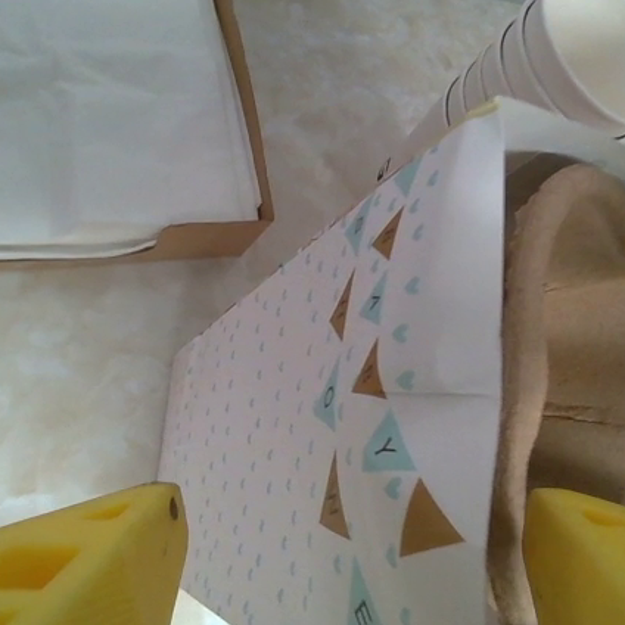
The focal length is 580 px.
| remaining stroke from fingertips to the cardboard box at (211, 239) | 0.24 m. |
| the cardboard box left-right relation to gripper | Left. |
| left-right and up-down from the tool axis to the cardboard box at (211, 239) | Left by 0.08 m, down by 0.04 m. |
